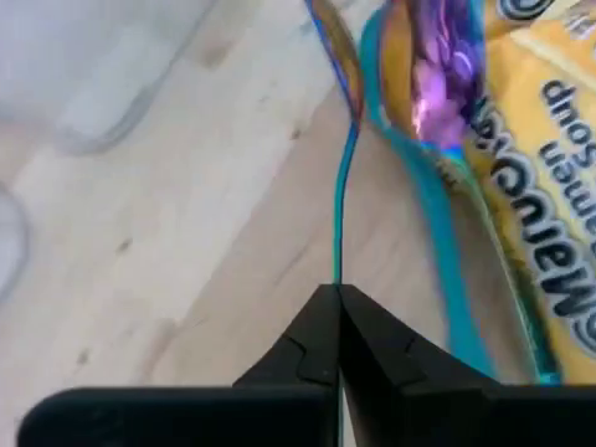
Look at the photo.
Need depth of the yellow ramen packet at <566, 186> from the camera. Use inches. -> 5 inches from the camera.
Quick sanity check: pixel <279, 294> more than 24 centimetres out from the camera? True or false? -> false
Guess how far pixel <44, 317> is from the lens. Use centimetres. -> Roughly 16 centimetres.
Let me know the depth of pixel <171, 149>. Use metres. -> 0.17 metres, roughly.
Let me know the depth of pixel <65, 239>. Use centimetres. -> Estimated at 16 centimetres.
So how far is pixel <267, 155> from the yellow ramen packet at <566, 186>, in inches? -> 4 inches
